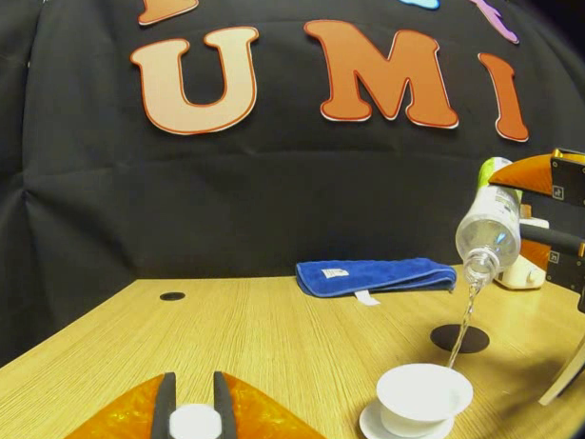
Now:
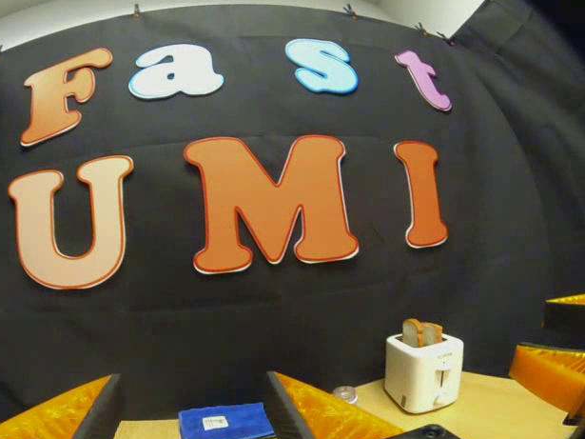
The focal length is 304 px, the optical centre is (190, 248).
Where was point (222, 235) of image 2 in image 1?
[344, 90]
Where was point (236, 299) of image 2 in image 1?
[358, 147]
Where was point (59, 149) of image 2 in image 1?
[180, 26]
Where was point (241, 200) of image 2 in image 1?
[358, 66]
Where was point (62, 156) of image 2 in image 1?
[184, 30]
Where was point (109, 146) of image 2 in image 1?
[231, 21]
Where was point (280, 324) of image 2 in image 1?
[394, 180]
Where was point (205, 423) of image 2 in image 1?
[326, 272]
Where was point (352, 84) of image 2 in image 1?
[434, 4]
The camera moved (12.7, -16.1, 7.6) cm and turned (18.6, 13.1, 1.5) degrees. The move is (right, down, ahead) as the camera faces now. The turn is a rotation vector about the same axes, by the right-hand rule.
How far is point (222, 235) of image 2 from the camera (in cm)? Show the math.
Same point in image 1: (344, 90)
Lens distortion: too large to triangulate
Estimated depth ≈ 60.1 cm
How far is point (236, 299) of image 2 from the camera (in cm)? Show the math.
Same point in image 1: (358, 147)
Lens distortion: too large to triangulate
Estimated depth ≈ 61.2 cm
